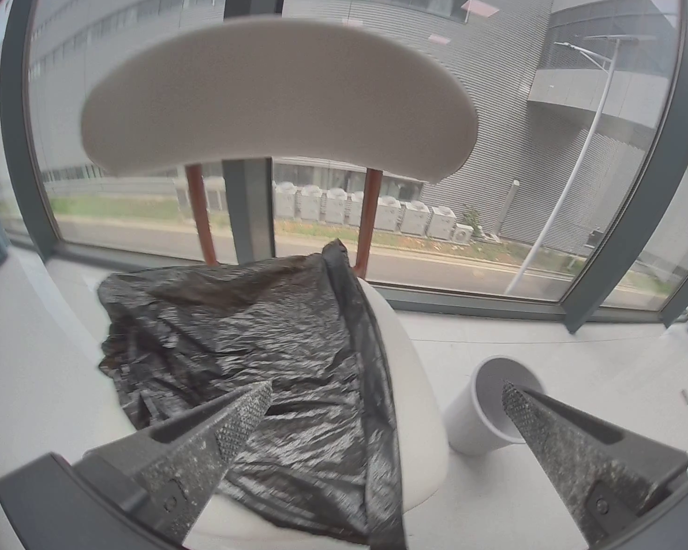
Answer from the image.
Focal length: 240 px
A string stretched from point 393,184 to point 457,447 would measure 775 millimetres.
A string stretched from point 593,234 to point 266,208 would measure 1296 millimetres.
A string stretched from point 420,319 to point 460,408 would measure 459 millimetres.
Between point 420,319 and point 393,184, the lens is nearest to point 393,184.
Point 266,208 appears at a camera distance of 766 millimetres.
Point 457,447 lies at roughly 537 millimetres from the camera.
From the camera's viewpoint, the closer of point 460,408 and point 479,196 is point 460,408.
